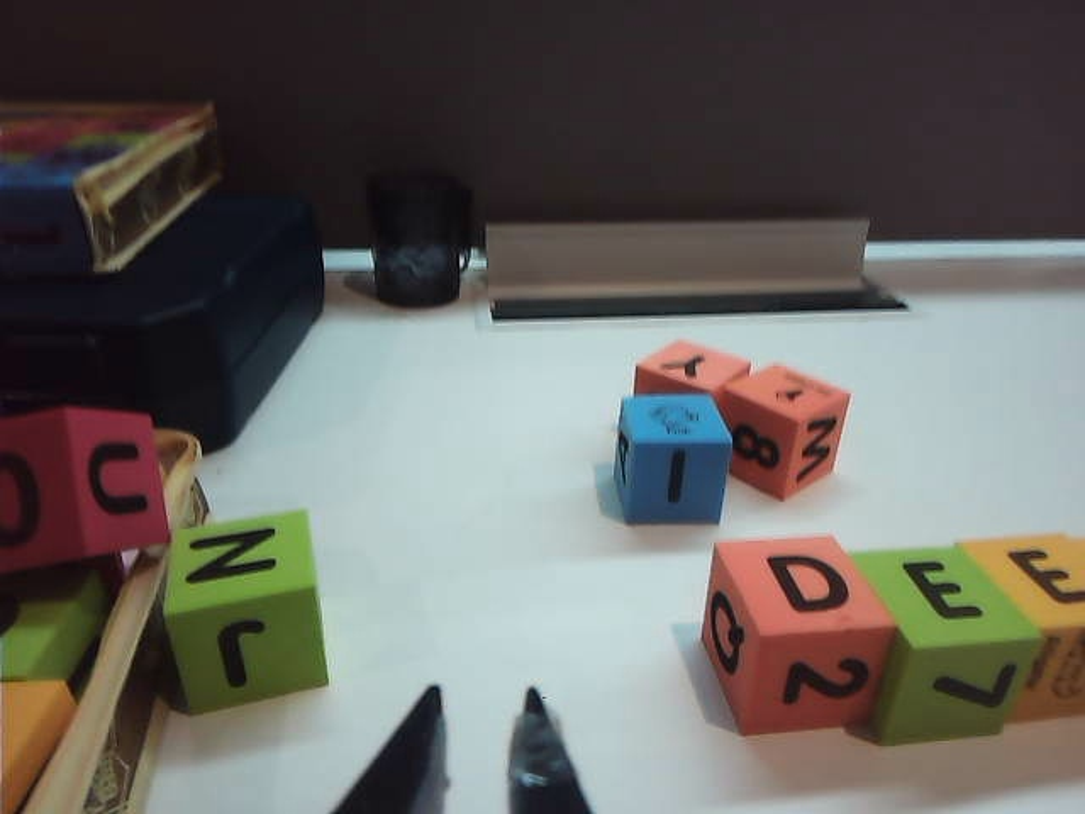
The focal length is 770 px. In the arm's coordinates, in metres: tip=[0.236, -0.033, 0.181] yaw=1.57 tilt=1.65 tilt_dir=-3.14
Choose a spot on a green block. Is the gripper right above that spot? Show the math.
Green block: pixel (243, 602)
Spot straight below the gripper: below the picture
Gap right in the picture ≈ -0.105 m
Gap up in the picture ≈ 0.150 m
Picture right, in the arm's axes = (cos(yaw), sin(yaw)) = (cos(1.57), sin(1.57)) = (0.001, 1.000)
Picture up, in the arm's axes = (-sin(yaw), cos(yaw)) = (-1.000, 0.001)
Move = gap right × picture right + gap up × picture up = -0.105 × (0.001, 1.000) + 0.150 × (-1.000, 0.001) = (-0.150, -0.105) m
New position = tip + move = (0.236, -0.033) + (-0.150, -0.105) = (0.086, -0.138) m
Length of the move = √((-0.150)² + (-0.105)²) = 0.183 m
Lined up (within 0.02 m)? 0.183 ≥ 0.02, so no
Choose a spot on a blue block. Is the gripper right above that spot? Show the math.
Blue block: pixel (672, 458)
Spot straight below the gripper: below the picture
Gap right in the picture ≈ 0.063 m
Gap up in the picture ≈ 0.269 m
Picture right, in the arm's axes = (cos(yaw), sin(yaw)) = (cos(1.57), sin(1.57)) = (0.001, 1.000)
Picture up, in the arm's axes = (-sin(yaw), cos(yaw)) = (-1.000, 0.001)
Move = gap right × picture right + gap up × picture up = 0.063 × (0.001, 1.000) + 0.269 × (-1.000, 0.001) = (-0.269, 0.063) m
New position = tip + move = (0.236, -0.033) + (-0.269, 0.063) = (-0.033, 0.030) m
Length of the move = √((-0.269)² + 0.063²) = 0.276 m
Lined up (within 0.02 m)? 0.276 ≥ 0.02, so no
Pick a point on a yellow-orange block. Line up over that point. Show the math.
Yellow-orange block: pixel (1038, 572)
Spot straight below the gripper: below the picture
Gap right in the picture ≈ 0.193 m
Gap up in the picture ≈ 0.178 m
Picture right, in the arm's axes = (cos(yaw), sin(yaw)) = (cos(1.57), sin(1.57)) = (0.001, 1.000)
Picture up, in the arm's axes = (-sin(yaw), cos(yaw)) = (-1.000, 0.001)
Move = gap right × picture right + gap up × picture up = 0.193 × (0.001, 1.000) + 0.178 × (-1.000, 0.001) = (-0.178, 0.193) m
New position = tip + move = (0.236, -0.033) + (-0.178, 0.193) = (0.058, 0.160) m
Length of the move = √((-0.178)² + 0.193²) = 0.263 m
Lined up before the move (within 0.02 m)? 0.263 ≥ 0.02, so no
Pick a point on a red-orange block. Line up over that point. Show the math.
Red-orange block: pixel (797, 635)
Spot straight below the gripper: below the picture
Gap right in the picture ≈ 0.090 m
Gap up in the picture ≈ 0.142 m
Picture right, in the arm's axes = (cos(yaw), sin(yaw)) = (cos(1.57), sin(1.57)) = (0.001, 1.000)
Picture up, in the arm's axes = (-sin(yaw), cos(yaw)) = (-1.000, 0.001)
Move = gap right × picture right + gap up × picture up = 0.090 × (0.001, 1.000) + 0.142 × (-1.000, 0.001) = (-0.142, 0.090) m
New position = tip + move = (0.236, -0.033) + (-0.142, 0.090) = (0.094, 0.057) m
Length of the move = √((-0.142)² + 0.090²) = 0.168 m
Lined up before the move (within 0.02 m)? 0.168 ≥ 0.02, so no
